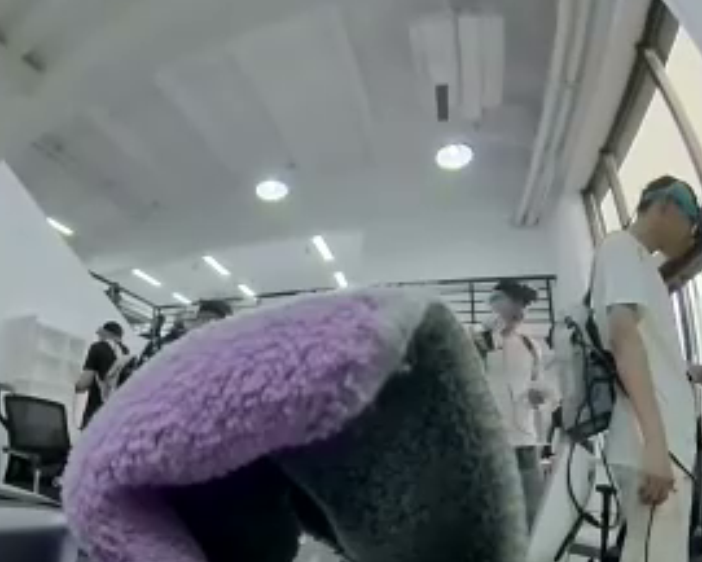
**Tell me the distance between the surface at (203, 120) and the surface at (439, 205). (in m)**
3.657

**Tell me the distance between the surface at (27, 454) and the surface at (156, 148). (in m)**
4.380

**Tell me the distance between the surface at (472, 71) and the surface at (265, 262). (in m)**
4.005

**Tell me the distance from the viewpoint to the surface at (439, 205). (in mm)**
6406

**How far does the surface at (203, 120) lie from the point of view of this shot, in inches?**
182.9

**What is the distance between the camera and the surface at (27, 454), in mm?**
1408

